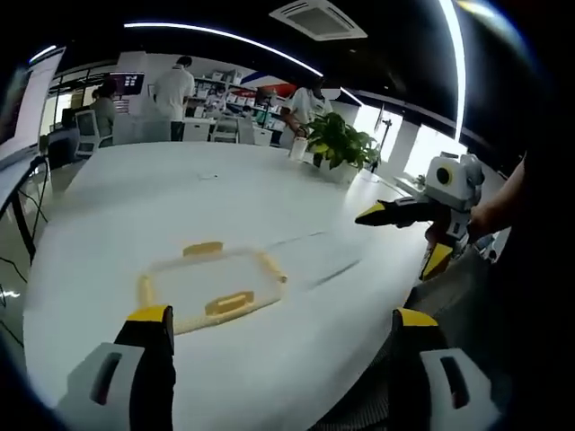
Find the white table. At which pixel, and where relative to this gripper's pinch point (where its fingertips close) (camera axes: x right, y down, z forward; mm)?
(180,193), offset (-252, -121, 289)

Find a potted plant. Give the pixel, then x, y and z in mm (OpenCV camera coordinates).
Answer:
[337, 148], at (238, -329, 784)

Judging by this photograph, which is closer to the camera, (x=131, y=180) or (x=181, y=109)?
(x=131, y=180)

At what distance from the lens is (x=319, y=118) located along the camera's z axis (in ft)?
2.730

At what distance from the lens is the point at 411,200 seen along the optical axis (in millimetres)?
238

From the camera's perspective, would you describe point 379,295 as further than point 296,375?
Yes

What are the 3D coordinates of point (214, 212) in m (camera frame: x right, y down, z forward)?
(-0.148, -0.021, 0.386)

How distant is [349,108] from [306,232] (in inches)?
274.54

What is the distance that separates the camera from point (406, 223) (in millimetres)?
245

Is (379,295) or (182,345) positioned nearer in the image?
(182,345)

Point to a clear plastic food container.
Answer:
(211,283)

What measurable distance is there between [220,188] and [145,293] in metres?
0.366

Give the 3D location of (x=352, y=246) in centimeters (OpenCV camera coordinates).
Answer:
(15.8, 5.6, 41.9)

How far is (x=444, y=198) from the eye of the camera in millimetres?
197

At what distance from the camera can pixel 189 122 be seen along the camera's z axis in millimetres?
2370

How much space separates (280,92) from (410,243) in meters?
6.271

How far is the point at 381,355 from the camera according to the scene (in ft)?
0.631

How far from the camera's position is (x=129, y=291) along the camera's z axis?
17.2 cm

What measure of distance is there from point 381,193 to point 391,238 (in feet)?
2.101

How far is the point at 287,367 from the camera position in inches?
6.40
